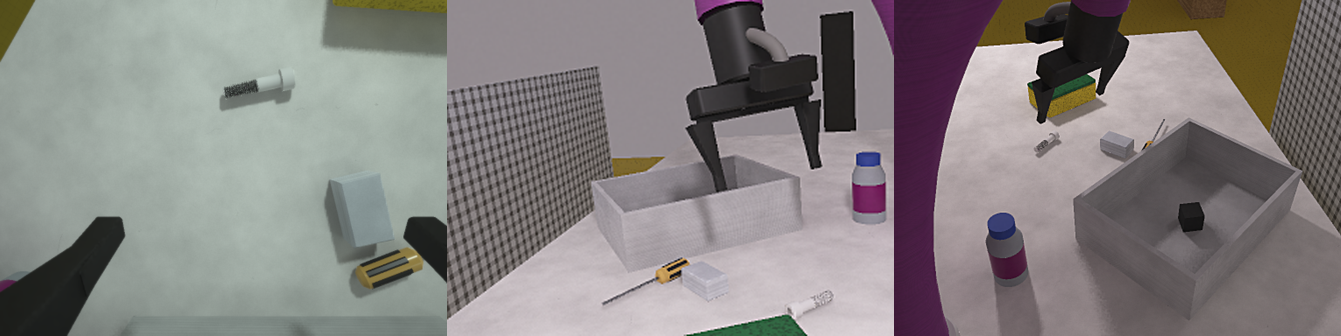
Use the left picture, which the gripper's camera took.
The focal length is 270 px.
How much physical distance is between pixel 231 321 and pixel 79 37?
251mm

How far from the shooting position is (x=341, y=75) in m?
0.196

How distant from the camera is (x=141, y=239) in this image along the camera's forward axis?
215mm

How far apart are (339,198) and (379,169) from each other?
4.1cm

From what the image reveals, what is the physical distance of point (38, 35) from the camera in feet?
0.689

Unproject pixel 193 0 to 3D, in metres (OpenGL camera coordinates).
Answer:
(-0.023, 0.125, -0.200)

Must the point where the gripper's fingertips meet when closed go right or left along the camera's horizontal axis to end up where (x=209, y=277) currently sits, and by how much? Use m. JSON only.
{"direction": "left", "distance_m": 0.025}

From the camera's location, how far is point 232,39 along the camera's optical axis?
19.9 centimetres

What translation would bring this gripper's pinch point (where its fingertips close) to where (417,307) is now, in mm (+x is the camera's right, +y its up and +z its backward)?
(134, -85, -108)

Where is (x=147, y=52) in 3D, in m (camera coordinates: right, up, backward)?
(-0.059, 0.088, -0.205)

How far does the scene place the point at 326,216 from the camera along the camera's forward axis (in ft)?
0.667

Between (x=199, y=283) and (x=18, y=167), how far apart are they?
0.175 meters

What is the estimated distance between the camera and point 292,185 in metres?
0.204

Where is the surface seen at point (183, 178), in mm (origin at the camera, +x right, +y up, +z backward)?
(-31, -8, -209)

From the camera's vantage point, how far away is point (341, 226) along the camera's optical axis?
0.201 m

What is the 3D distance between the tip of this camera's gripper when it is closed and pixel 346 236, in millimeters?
129

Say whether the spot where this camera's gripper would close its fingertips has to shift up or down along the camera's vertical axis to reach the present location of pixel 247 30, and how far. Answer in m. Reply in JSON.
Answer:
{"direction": "up", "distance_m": 0.123}

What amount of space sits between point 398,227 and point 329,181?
61 millimetres

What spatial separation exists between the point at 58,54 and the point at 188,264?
194mm

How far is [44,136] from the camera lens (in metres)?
0.215

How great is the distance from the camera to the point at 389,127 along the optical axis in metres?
0.196

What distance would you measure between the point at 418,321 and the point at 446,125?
0.479 feet
